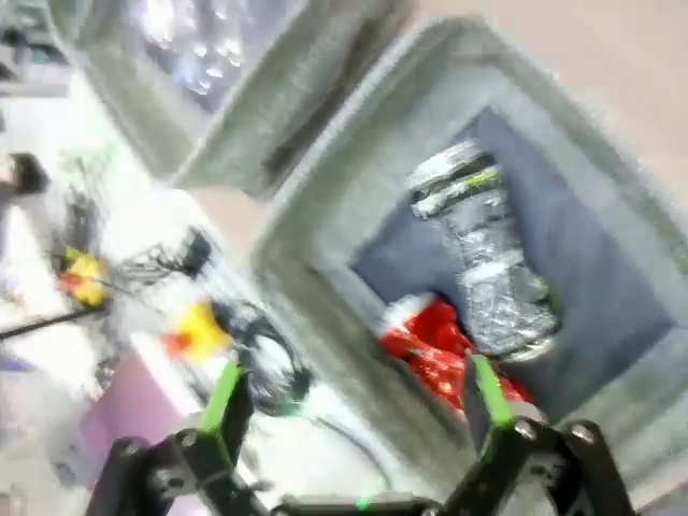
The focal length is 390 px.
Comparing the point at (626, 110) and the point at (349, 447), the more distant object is the point at (349, 447).
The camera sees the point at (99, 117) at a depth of 63.8 cm.
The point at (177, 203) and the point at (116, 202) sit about 20.8 cm from each other.
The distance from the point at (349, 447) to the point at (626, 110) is 49.5 cm.
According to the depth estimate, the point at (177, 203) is 59.9 cm from the camera.
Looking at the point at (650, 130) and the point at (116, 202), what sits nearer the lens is the point at (650, 130).
